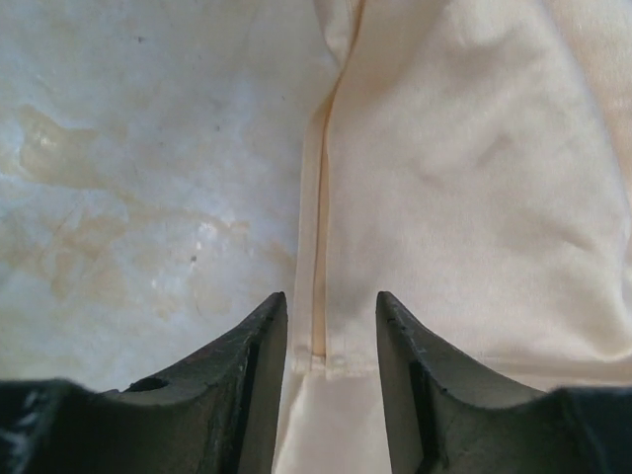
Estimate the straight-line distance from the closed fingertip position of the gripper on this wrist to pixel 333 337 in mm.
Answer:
58

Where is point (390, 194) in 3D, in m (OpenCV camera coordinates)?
(0.033, -0.019, 0.190)

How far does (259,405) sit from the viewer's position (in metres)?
0.093

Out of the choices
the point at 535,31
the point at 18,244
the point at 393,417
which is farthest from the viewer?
the point at 18,244

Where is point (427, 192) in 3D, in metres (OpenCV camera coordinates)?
(0.050, -0.020, 0.190)

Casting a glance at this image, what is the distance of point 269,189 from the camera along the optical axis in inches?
7.35

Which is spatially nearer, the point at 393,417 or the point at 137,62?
the point at 393,417

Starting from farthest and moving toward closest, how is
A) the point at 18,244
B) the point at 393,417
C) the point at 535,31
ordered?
the point at 18,244 > the point at 535,31 > the point at 393,417

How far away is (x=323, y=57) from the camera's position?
17.7 centimetres

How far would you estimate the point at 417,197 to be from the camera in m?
0.191

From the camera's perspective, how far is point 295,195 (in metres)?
0.188

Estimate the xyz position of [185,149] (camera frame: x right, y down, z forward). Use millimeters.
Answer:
(-54, -36, 182)

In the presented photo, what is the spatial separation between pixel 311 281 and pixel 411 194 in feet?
0.197

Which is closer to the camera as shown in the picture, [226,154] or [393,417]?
[393,417]

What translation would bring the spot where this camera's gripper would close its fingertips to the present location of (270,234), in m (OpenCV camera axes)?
(-0.026, -0.023, 0.042)

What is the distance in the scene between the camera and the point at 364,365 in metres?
0.203

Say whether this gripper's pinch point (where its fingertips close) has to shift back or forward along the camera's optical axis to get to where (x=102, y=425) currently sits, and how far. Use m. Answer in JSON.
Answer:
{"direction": "back", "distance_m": 0.110}

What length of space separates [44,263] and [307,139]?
124mm

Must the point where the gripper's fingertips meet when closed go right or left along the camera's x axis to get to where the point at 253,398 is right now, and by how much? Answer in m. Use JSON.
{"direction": "left", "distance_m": 0.018}

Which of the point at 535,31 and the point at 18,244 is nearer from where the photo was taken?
the point at 535,31

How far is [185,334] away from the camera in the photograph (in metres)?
0.197

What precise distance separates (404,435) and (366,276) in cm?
11.3

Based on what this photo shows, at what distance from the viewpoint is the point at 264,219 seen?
189 millimetres

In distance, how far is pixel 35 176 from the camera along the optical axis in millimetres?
181

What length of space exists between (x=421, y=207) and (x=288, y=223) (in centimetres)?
6.0

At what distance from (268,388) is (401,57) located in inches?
5.57

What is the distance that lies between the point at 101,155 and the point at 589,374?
0.245 m
